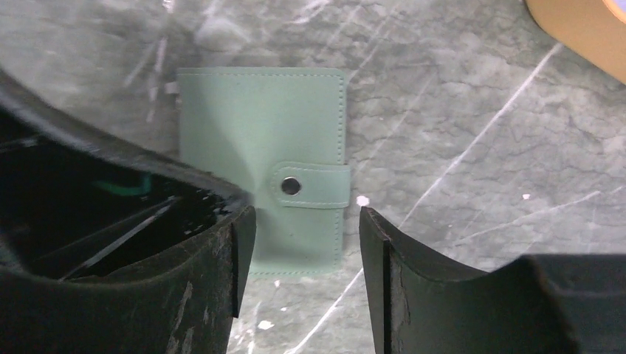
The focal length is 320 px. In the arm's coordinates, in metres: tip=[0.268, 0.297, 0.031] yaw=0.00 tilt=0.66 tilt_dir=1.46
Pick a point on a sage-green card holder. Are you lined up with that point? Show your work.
Sage-green card holder: pixel (263, 117)
Spot straight below the gripper: (305, 209)
Gap right in the image: about -0.019 m
Gap up in the image: about 0.045 m
Image right, in the arm's axes = (cos(yaw), sin(yaw)) = (cos(0.00), sin(0.00)) = (1.000, 0.000)
Image up, in the arm's axes = (-sin(yaw), cos(yaw)) = (0.000, 1.000)
Move = gap right * image right + gap up * image up = -0.019 * (1.000, 0.000) + 0.045 * (0.000, 1.000) = (-0.019, 0.045) m
Goal = tip + move = (0.268, 0.297) + (-0.019, 0.045) = (0.249, 0.342) m
Length of the move = sqrt((-0.019)^2 + 0.045^2) = 0.049 m
Lined up (within 0.02 m)? 0.049 >= 0.02, so no
